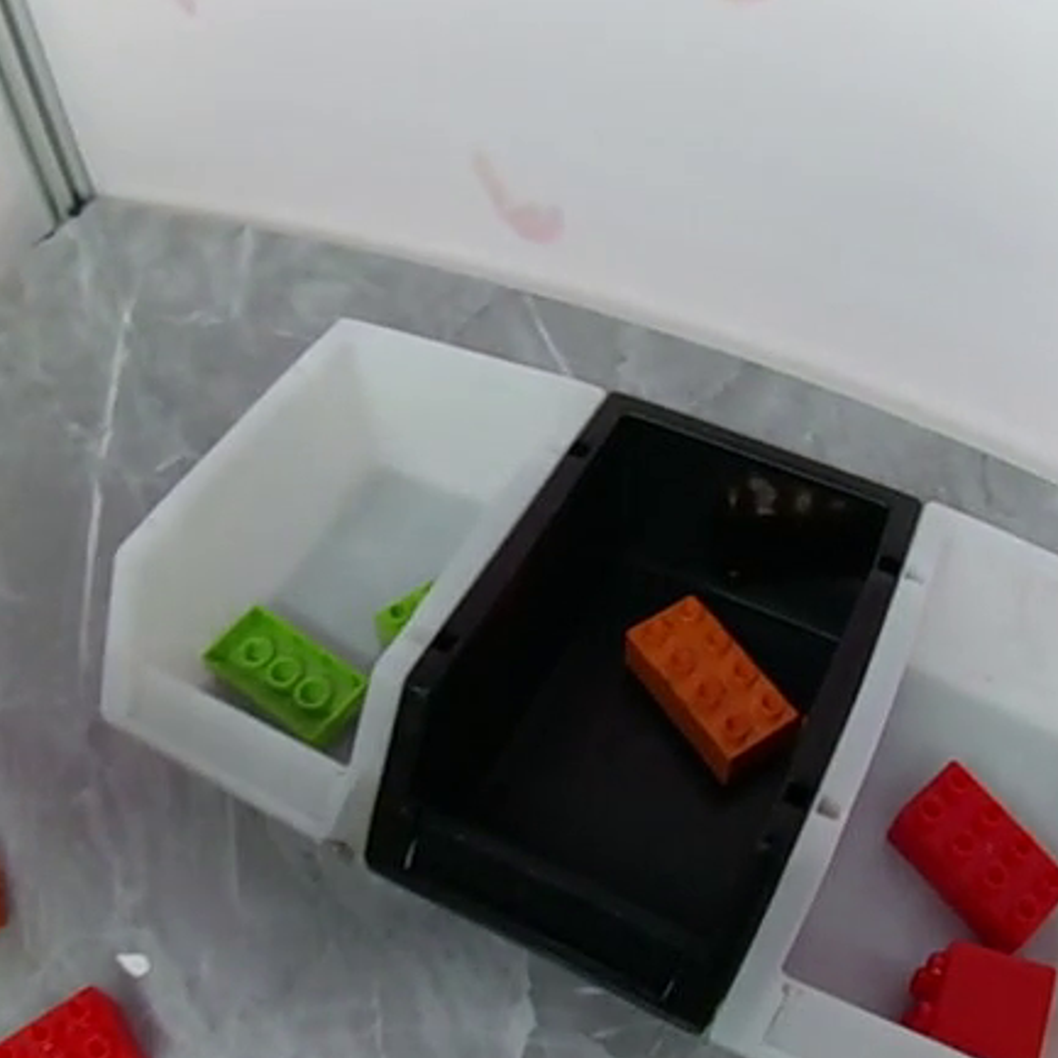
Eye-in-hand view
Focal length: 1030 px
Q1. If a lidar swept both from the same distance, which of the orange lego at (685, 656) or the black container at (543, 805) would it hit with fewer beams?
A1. The orange lego.

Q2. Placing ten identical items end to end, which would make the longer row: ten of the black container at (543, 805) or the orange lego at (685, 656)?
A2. The black container.

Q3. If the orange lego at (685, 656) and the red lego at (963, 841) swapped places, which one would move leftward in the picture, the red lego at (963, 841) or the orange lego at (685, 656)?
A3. The red lego.

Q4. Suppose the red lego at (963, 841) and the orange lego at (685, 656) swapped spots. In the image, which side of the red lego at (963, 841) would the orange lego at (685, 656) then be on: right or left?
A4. Right.

